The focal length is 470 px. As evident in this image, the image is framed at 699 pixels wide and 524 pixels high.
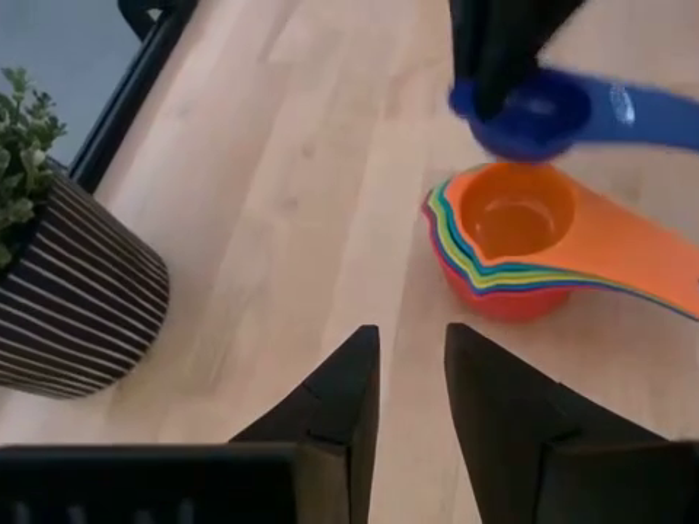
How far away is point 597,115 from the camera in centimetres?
18.1

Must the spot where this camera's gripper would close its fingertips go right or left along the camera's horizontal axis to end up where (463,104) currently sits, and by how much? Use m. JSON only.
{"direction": "right", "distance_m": 0.034}

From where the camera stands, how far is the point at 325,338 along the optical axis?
304mm

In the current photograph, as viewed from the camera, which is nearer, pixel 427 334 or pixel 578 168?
pixel 427 334

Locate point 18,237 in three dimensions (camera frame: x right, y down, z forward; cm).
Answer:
(-16.6, -1.2, 24.3)

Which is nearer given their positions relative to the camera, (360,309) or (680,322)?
(680,322)

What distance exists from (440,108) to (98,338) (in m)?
0.293

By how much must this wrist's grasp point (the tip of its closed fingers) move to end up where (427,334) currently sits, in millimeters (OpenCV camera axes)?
(32, 24, 177)

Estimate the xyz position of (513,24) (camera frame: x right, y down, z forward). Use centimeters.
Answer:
(6.3, -9.2, 17.9)

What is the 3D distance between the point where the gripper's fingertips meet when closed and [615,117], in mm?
138

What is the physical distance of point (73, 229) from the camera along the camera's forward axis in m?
0.273

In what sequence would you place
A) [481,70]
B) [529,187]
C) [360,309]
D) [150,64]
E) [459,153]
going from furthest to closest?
[150,64] > [459,153] > [360,309] > [529,187] > [481,70]

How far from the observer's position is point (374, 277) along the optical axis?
1.033 feet

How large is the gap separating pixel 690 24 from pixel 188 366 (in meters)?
0.445

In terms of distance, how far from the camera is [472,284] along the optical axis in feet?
0.758

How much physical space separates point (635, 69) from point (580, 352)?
22.6 cm

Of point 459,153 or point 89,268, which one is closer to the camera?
point 89,268

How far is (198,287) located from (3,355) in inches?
4.82

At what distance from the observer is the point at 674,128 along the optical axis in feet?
0.596

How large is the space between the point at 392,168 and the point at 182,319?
0.620 feet

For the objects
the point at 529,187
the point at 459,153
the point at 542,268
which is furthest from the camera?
the point at 459,153

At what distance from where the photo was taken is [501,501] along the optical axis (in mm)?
73

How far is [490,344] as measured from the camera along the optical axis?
9.1 cm

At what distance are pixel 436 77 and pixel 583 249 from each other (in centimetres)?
23.3

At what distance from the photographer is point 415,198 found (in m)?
0.336

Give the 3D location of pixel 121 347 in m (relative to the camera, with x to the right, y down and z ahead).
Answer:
(-0.151, 0.057, 0.319)

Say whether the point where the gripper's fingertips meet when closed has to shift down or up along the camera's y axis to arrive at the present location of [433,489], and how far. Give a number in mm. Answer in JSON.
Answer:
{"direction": "down", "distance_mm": 100}
